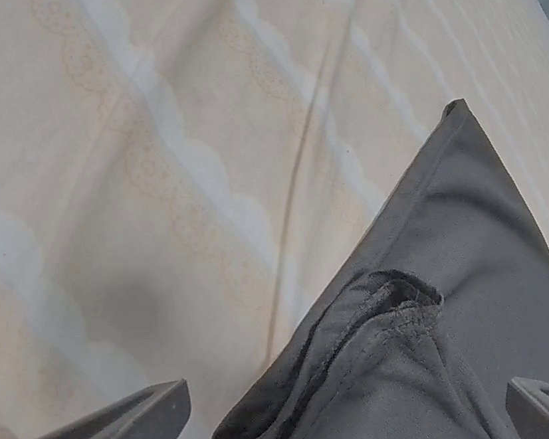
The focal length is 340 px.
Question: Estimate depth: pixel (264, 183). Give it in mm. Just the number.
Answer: 153

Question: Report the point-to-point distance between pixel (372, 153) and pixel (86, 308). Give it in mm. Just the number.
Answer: 161

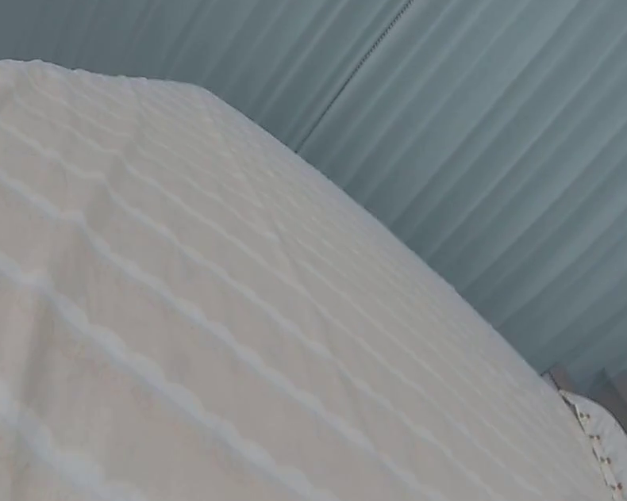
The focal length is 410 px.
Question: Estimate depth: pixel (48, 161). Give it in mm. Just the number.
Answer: 333

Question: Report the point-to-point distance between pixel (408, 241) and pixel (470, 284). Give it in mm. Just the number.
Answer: 290

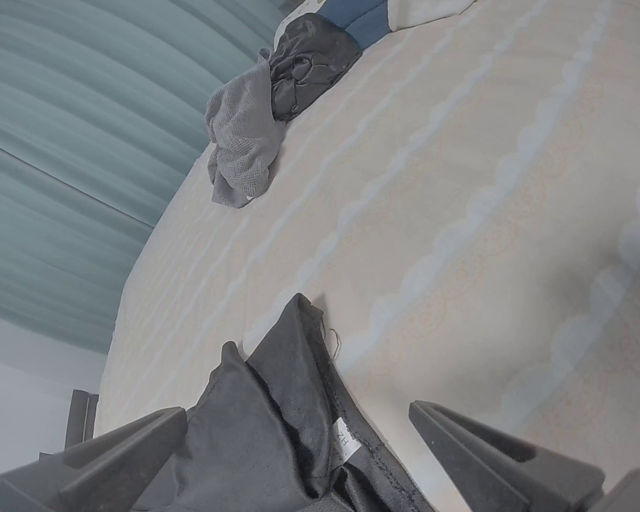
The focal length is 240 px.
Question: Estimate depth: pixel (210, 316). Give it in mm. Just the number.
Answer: 269

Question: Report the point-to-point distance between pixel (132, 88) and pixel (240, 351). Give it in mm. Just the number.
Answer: 1609

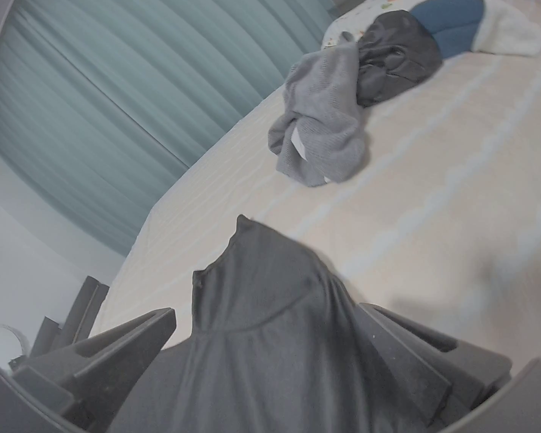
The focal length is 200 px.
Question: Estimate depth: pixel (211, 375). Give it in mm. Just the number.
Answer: 167

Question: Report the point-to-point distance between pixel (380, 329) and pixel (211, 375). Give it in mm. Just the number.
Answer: 189

